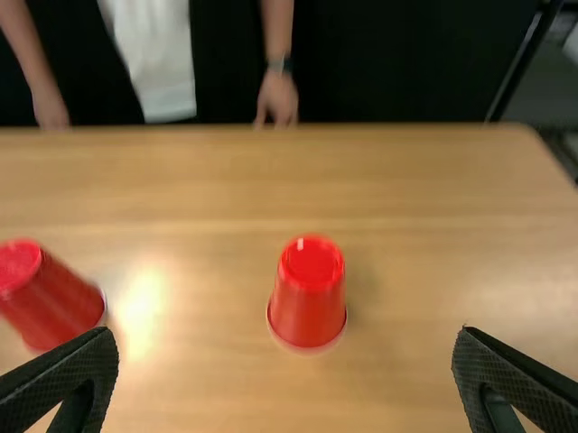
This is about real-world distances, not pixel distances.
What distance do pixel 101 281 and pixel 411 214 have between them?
439 millimetres

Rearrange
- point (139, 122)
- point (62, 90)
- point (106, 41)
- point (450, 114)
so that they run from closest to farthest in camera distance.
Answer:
point (106, 41), point (62, 90), point (139, 122), point (450, 114)

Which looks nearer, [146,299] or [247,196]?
[146,299]

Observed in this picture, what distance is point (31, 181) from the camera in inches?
22.37

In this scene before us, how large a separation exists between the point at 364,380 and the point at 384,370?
2.5 centimetres

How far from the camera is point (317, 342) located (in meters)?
0.385

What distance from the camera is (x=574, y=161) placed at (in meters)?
1.572

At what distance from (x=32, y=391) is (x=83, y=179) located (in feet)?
1.919

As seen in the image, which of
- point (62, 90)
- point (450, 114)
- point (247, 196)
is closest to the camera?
point (247, 196)

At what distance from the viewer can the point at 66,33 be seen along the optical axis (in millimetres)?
581

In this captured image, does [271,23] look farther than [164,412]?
Yes

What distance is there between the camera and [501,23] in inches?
31.81

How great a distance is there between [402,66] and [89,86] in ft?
2.258

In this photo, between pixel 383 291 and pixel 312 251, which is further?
pixel 383 291

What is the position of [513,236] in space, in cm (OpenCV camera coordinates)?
(32.6, 2.7, 49.1)

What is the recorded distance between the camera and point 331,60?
79.9 centimetres

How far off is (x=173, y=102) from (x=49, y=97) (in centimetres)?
23.5

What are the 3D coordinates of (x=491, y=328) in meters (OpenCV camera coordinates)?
(0.245, 0.130, 0.407)

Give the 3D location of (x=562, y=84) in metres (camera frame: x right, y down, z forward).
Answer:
(1.173, -0.564, 1.458)

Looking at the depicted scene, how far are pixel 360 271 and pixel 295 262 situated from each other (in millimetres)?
155

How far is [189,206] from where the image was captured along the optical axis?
1.746 ft

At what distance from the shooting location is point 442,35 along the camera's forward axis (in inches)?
31.63

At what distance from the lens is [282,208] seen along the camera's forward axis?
0.527 metres
